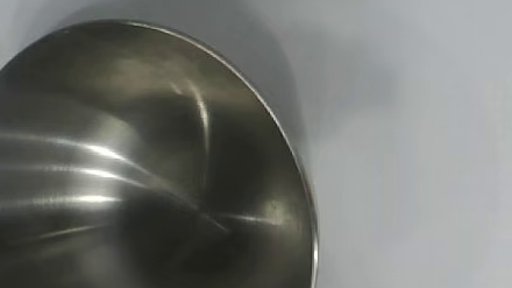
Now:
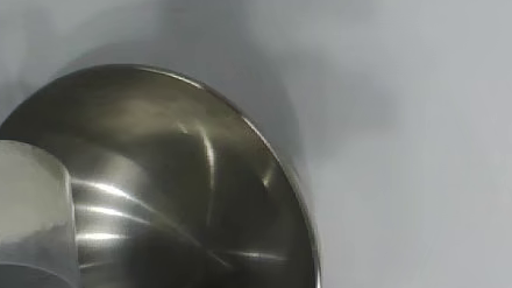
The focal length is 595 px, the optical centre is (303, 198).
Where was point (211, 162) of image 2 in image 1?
[205, 124]
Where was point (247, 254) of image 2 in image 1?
[243, 218]
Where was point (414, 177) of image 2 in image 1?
[413, 140]
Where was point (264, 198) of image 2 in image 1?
[261, 162]
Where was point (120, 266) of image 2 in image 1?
[114, 229]
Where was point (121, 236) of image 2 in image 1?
[114, 198]
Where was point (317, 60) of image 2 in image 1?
[314, 18]
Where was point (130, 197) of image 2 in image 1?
[124, 160]
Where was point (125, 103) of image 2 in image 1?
[116, 62]
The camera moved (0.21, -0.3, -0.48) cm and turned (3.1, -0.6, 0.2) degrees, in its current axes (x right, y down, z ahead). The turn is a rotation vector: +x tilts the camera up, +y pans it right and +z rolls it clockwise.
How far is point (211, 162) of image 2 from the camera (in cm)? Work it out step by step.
In image 1: (205, 124)
Lens distortion: small
With the camera's turn undone = (205, 124) rotated by (-3.1, 0.6, -0.2) degrees = (212, 157)
Shift in y = 157 - 162 = -5 px, too small to triangulate
Estimated depth ≈ 37.8 cm
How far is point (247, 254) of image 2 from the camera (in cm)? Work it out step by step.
In image 1: (243, 218)
Lens distortion: small
With the camera's turn undone = (243, 218) rotated by (-3.1, 0.6, -0.2) degrees = (249, 250)
Shift in y = 250 - 254 = -4 px, too small to triangulate
Estimated depth ≈ 37.1 cm
